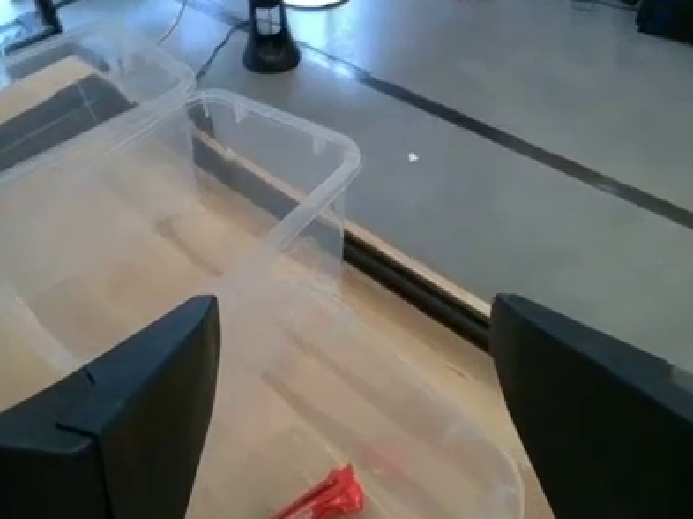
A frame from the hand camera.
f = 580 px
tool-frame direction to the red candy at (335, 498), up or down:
Down.
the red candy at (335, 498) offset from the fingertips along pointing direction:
20.6 cm.
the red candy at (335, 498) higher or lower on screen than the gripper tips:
Lower.
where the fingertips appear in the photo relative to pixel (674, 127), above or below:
Below.
